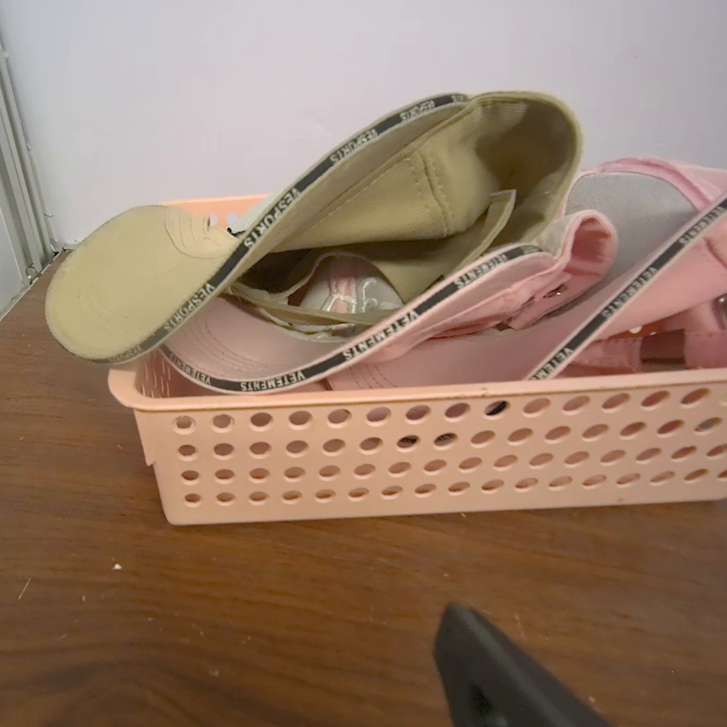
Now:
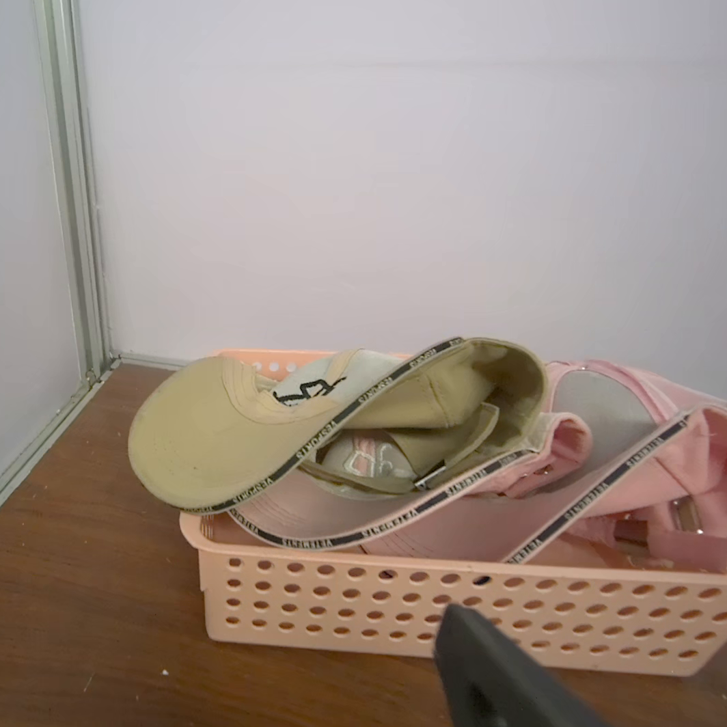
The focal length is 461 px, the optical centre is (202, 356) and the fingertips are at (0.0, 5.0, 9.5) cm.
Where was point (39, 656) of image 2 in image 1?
out of view
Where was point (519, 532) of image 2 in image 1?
[540, 349]
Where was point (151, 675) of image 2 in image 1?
[101, 571]
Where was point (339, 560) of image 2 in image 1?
[315, 401]
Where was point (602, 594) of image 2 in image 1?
[644, 407]
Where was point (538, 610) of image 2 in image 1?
[563, 439]
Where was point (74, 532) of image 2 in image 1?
[7, 430]
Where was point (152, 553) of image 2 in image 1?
[100, 441]
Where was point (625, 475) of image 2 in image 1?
[678, 255]
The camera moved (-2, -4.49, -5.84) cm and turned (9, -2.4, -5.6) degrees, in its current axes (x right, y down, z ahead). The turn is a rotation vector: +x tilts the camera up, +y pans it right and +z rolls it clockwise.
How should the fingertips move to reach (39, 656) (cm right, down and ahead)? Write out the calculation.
Match in image 1: out of view, so can't triangulate
Depth by eye ≈ 26.0 cm
Right of the camera ≈ -9.2 cm
Down from the camera ≈ 15.8 cm
Offset = (right, down, depth) - fingertips = (-9.2, 15.8, 26.0) - (0.0, 5.0, 9.5) = (-9.2, 10.8, 16.5) cm
Between the fingers? no
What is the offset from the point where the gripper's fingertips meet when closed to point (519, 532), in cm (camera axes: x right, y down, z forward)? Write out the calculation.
Match in image 1: (540, 349)
Lens distortion: small, but non-square pixels can throw off triangulation
Depth by eye ≈ 24.0 cm
Right of the camera ≈ 16.5 cm
Down from the camera ≈ 8.5 cm
Offset = (right, down, depth) - fingertips = (16.5, 8.5, 24.0) - (0.0, 5.0, 9.5) = (16.5, 3.5, 14.5) cm
Between the fingers? no
